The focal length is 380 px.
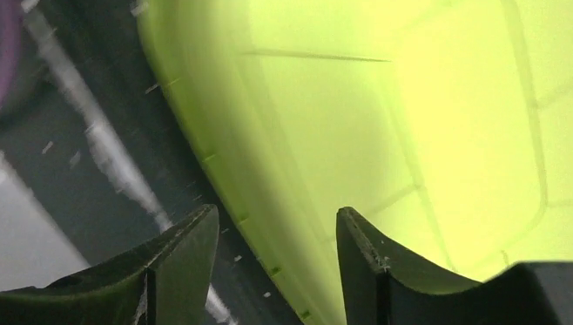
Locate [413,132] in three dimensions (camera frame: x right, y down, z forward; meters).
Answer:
(0.068, -0.016, 0.203)

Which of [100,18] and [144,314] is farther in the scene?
[100,18]

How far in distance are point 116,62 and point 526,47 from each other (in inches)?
9.29

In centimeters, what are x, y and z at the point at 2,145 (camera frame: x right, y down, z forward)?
(-15.7, -1.0, 20.9)

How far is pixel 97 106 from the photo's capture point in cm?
21.9

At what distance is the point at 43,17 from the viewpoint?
0.20 metres

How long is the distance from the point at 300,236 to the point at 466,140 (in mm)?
110

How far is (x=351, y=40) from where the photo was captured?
179 millimetres

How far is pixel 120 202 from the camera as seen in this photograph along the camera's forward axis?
0.772ft

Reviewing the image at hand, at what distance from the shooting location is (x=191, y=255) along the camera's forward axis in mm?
111

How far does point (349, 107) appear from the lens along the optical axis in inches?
7.39

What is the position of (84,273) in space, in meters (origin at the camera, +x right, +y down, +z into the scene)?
(-0.045, 0.025, 0.084)

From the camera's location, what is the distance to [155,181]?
24.0cm

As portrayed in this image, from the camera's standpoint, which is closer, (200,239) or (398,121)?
(200,239)

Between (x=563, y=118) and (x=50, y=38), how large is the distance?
309mm

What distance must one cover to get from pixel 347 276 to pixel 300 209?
0.255 feet

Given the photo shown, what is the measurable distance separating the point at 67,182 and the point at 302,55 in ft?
0.52

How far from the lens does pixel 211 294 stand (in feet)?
0.89

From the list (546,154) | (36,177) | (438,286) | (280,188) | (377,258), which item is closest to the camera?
(438,286)

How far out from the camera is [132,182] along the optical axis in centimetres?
23.5

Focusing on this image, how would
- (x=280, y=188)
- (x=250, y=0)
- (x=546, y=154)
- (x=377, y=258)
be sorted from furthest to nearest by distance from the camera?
1. (x=546, y=154)
2. (x=280, y=188)
3. (x=250, y=0)
4. (x=377, y=258)

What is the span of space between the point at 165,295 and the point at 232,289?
200 millimetres

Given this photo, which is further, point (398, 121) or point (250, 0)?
point (398, 121)
